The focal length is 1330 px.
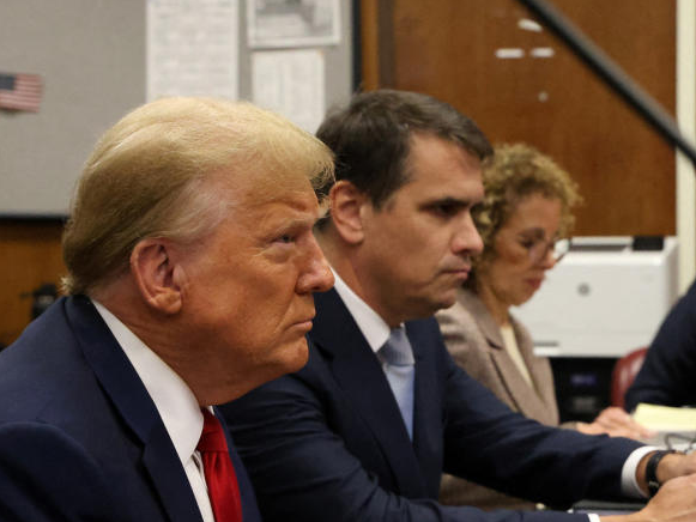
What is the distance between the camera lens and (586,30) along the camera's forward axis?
5090 millimetres

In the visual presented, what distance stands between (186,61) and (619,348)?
6.88ft

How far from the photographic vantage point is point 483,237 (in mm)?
2904

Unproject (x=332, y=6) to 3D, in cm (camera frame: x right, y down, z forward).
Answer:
(-6, -98, 518)

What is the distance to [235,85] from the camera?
5.33 metres

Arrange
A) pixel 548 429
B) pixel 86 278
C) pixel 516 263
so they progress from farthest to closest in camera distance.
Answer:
pixel 516 263
pixel 548 429
pixel 86 278

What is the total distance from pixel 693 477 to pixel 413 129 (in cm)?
68

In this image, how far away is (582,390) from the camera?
4495mm

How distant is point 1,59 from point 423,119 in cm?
388

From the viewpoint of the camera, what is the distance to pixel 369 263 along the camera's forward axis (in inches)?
79.7

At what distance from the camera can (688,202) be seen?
493 cm

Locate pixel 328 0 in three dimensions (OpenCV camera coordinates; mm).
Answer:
(-74, -1008, 5183)

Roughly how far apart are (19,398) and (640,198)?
413 cm

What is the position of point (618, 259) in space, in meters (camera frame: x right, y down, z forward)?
(0.90, -0.01, 4.45)

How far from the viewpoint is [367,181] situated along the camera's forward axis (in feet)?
6.71

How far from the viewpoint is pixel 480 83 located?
511 centimetres

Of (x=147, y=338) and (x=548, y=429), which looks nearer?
(x=147, y=338)

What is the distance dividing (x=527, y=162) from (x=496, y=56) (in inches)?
86.6

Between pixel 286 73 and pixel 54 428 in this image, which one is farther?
pixel 286 73

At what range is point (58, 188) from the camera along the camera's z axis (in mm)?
5489

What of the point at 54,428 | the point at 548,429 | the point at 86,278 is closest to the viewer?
the point at 54,428

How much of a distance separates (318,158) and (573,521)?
584 millimetres

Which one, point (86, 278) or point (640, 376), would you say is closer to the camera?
point (86, 278)
